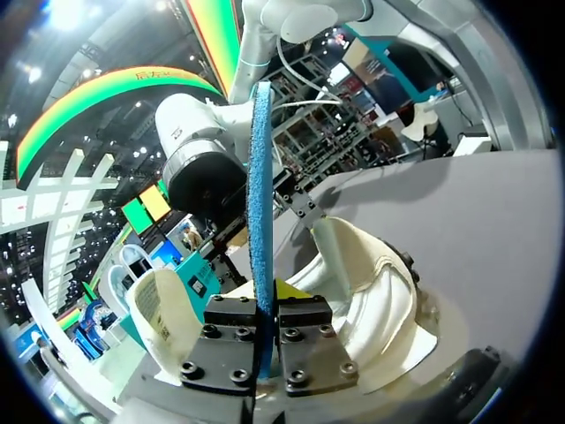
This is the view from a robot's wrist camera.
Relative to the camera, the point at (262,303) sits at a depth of 8.1 cm.
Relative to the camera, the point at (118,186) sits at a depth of 507.8 cm.
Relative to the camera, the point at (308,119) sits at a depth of 226.0 cm.
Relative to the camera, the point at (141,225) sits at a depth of 568.7 cm.
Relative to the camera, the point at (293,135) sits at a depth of 232.1 cm.
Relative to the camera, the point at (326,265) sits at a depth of 12.0 cm.
